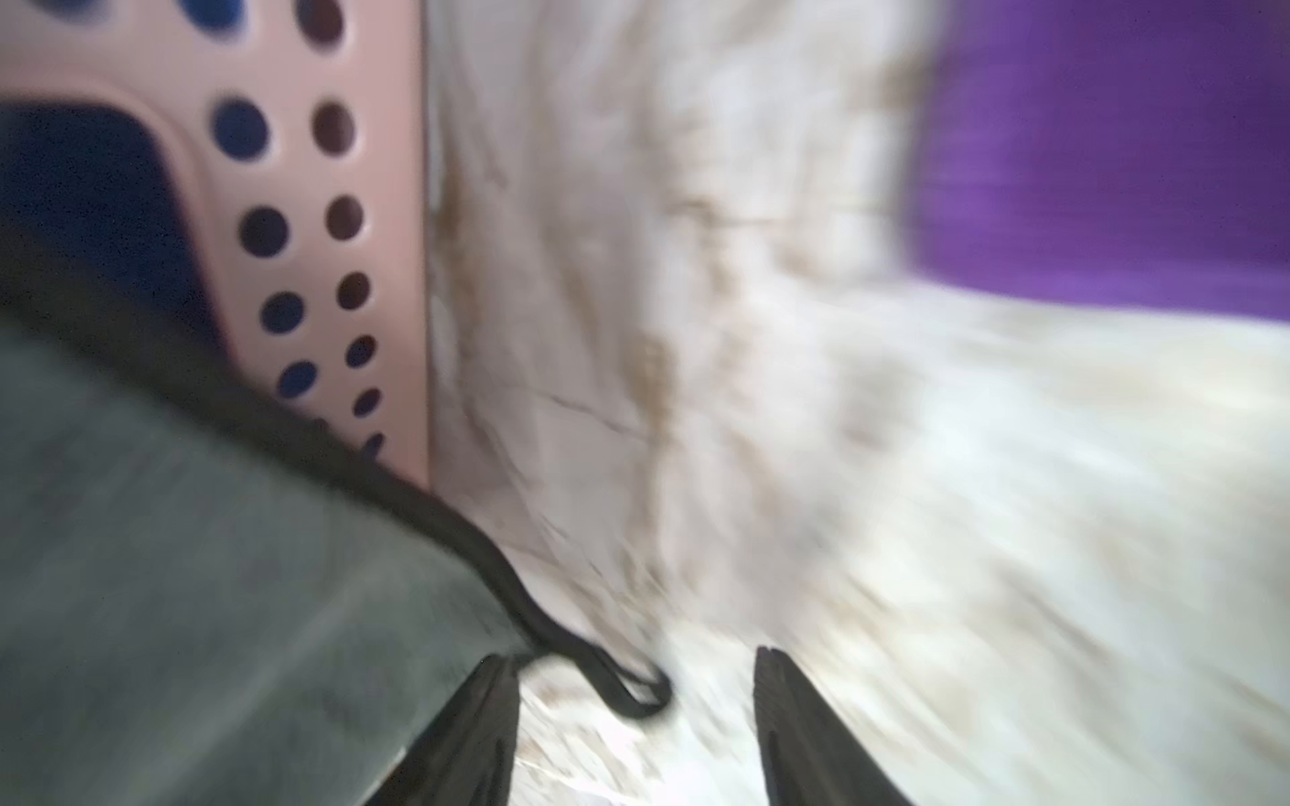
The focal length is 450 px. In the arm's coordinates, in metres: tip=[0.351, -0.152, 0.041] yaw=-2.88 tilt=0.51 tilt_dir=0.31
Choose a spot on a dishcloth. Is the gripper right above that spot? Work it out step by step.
Dishcloth: at (1117, 160)
Where the gripper would land: (691, 576)
Offset right in the image ≈ 0.050 m
Offset up in the image ≈ 0.089 m
Image right, in the arm's axes = (cos(yaw), sin(yaw)) = (cos(-2.88), sin(-2.88)) = (-0.966, -0.259)
Image up, in the arm's axes = (-sin(yaw), cos(yaw)) = (0.259, -0.966)
Move = offset right × image right + offset up × image up = 0.050 × (-0.966, -0.259) + 0.089 × (0.259, -0.966) = (-0.025, -0.099) m
New position = tip + move = (0.351, -0.152) + (-0.025, -0.099) = (0.326, -0.251) m
Distance to move = √((-0.025)² + (-0.099)²) = 0.102 m
Lined up (within 0.02 m)? 0.102 ≥ 0.02, so no
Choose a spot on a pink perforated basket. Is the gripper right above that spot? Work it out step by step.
Pink perforated basket: at (392, 208)
Where the gripper would land: (691, 576)
Offset right in the image ≈ -0.060 m
Offset up in the image ≈ 0.081 m
Image right, in the arm's axes = (cos(yaw), sin(yaw)) = (cos(-2.88), sin(-2.88)) = (-0.966, -0.259)
Image up, in the arm's axes = (-sin(yaw), cos(yaw)) = (0.259, -0.966)
Move = offset right × image right + offset up × image up = -0.060 × (-0.966, -0.259) + 0.081 × (0.259, -0.966) = (0.079, -0.063) m
New position = tip + move = (0.351, -0.152) + (0.079, -0.063) = (0.430, -0.215) m
Distance to move = √(0.079² + (-0.063)²) = 0.101 m
Lined up (within 0.02 m)? 0.101 ≥ 0.02, so no
